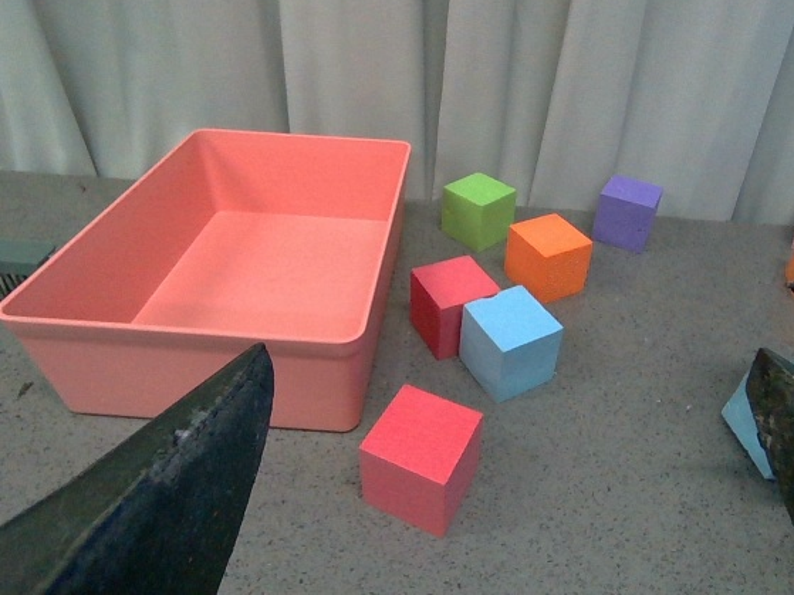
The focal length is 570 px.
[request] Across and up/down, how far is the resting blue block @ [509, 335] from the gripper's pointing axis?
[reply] Right: 3.2cm; down: 19.6cm
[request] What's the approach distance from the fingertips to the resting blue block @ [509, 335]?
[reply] Approx. 26.6cm
